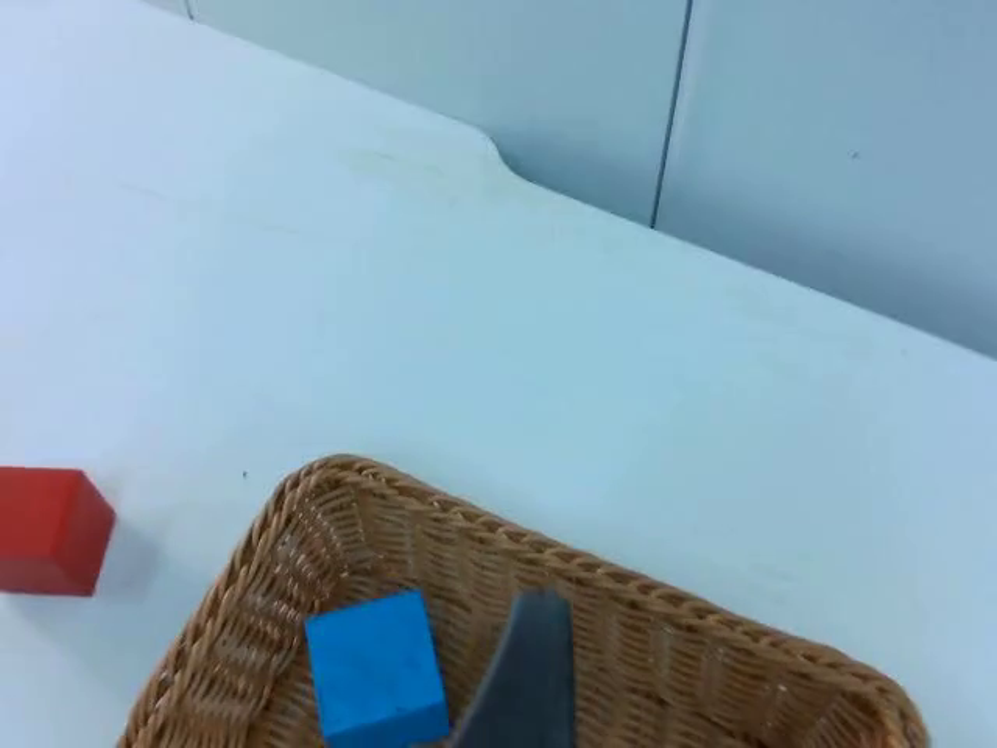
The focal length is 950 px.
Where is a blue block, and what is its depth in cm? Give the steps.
Position in the image: (376, 673)
Edge pixels: (315, 689), (435, 663)
Span in the image = √((435 - 315)² + (689 - 663)²) = 123 px
True span ≈ 4.9 cm
Depth = focal length × true span / span in the image = 950 × 4.9 / 123 = 37.8 cm
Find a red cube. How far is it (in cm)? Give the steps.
Position in the image: (56, 521)
Edge pixels: (54, 593), (58, 470)
Span in the image = √((58 - 54)² + (593 - 470)²) = 123 px
True span ≈ 6.1 cm
Depth = focal length × true span / span in the image = 950 × 6.1 / 123 = 47.1 cm
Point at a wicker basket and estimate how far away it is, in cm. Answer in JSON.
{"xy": [673, 670], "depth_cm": 42.1}
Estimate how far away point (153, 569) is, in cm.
48.7
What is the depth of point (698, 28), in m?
0.529
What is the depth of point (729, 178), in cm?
59.7
